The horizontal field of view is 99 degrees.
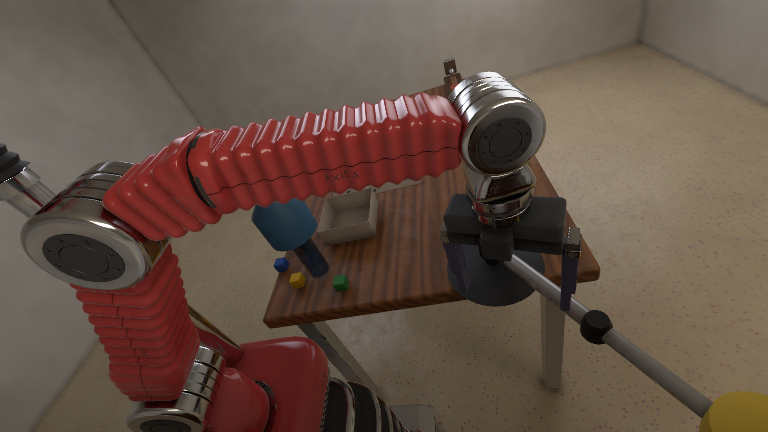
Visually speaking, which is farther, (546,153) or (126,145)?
(126,145)

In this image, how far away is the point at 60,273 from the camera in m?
0.325

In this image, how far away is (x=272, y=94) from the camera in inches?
141.59

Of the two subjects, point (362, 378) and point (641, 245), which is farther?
point (641, 245)

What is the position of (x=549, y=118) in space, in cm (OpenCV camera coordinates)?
(134.2, -79.1, 267.5)

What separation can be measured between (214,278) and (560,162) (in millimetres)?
2644

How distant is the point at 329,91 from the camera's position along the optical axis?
355.2 cm

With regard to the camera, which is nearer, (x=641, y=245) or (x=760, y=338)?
(x=760, y=338)

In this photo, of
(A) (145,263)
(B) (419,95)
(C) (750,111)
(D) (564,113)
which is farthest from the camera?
(D) (564,113)

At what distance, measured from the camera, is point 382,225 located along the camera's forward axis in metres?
1.101

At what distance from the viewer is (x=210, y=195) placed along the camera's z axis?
29.3 centimetres

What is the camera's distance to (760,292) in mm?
1321

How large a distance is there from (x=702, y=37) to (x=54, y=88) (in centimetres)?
481.1

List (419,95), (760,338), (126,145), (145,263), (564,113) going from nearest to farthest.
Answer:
(419,95) → (145,263) → (760,338) → (564,113) → (126,145)

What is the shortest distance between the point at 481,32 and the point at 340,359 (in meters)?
3.161

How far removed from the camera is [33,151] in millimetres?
2271

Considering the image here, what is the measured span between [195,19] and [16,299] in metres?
2.673

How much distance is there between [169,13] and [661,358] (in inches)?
171.73

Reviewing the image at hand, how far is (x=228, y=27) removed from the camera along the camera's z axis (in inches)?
125.08

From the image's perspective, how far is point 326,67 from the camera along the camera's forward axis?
11.117 ft

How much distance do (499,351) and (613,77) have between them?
8.772 feet

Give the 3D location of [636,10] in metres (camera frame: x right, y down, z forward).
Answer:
(2.270, -1.847, 2.965)

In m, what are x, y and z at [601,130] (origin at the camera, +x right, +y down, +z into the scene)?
(1.557, -0.612, 2.361)
